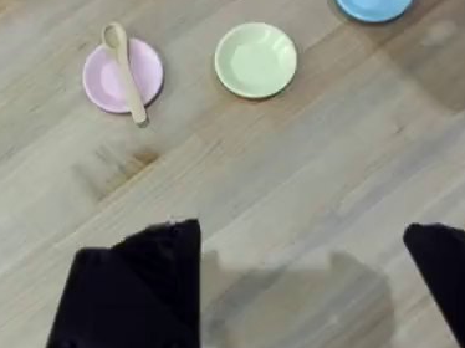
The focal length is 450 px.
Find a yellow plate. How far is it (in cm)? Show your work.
Pixel: (256, 49)
Edges: (215, 60), (296, 60)
Size in pixels = 296 − 215 = 81 px
True size ≈ 7.8 cm
Distance from the camera = focal length × true size / size in pixels = 450 × 7.8 / 81 = 43.3 cm
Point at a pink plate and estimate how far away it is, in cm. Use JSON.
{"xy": [101, 77], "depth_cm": 45.0}
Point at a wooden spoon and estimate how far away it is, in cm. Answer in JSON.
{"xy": [115, 36], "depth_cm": 46.2}
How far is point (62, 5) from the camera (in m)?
0.47
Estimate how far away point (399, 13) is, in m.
0.44
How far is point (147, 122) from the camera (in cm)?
44.3
